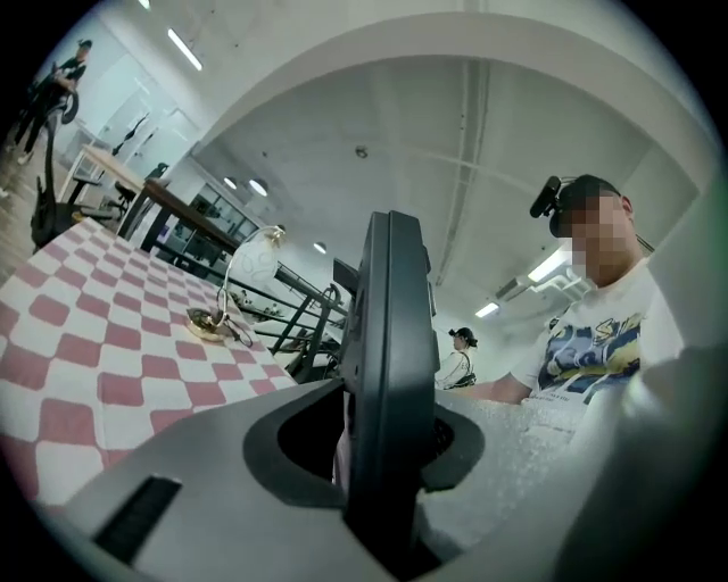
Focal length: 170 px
the depth at the spot at x=224, y=380? A rough figure will do.

That's 34 cm.

From this vantage point, how far off is the keyboard at x=393, y=340? A rough figure will do.

The keyboard at x=393, y=340 sits about 8 cm away.

By what amount is the spot at x=311, y=171 deeper than the spot at x=498, y=238? A rough figure will do.

About 116 cm.

Order the spot at x=289, y=398 and the spot at x=388, y=176 by distance to the camera: which is closest?

The spot at x=289, y=398 is nearer the lens.

Next, the distance between the spot at x=311, y=171 and the keyboard at x=393, y=340. A rough figure will do.

Roughly 485 cm.

